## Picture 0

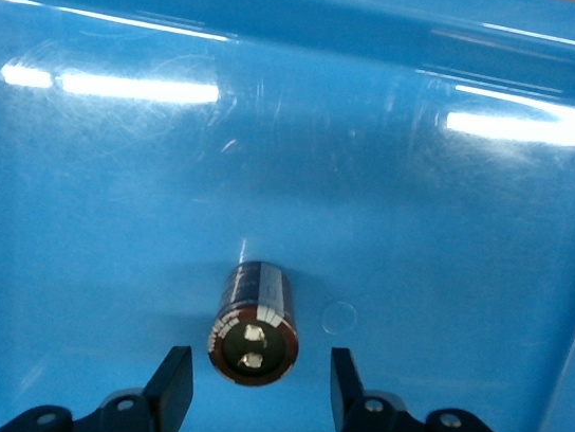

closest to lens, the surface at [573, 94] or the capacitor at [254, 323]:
the capacitor at [254, 323]
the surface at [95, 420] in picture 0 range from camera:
0.112 m
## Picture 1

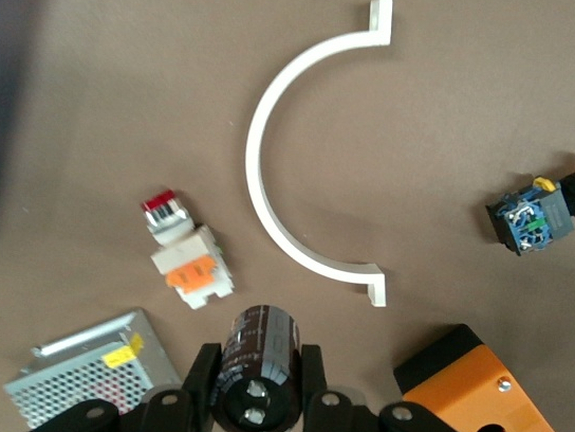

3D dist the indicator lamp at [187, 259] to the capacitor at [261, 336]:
0.133 m
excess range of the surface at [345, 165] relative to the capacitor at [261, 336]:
0.136 m
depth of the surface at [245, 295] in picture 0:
0.139 m
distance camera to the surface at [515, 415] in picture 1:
0.264 m
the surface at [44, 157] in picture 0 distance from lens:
0.163 m
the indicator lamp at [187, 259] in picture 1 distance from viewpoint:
0.269 m
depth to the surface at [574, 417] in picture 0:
0.191 m
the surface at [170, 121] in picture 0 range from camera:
0.162 m
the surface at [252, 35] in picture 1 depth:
0.265 m
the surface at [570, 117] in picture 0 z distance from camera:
0.170 m
